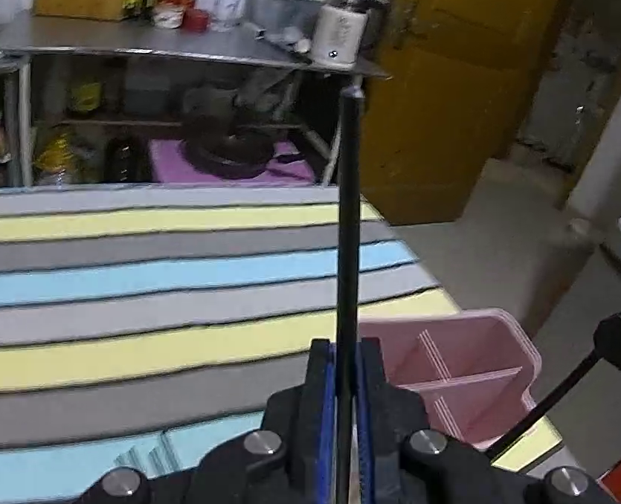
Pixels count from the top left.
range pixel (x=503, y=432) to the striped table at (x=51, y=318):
0.409 m.
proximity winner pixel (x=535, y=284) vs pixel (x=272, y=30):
Pixel (x=272, y=30).
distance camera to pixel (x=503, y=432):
0.315 m.
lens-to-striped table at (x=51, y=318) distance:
0.385 m.
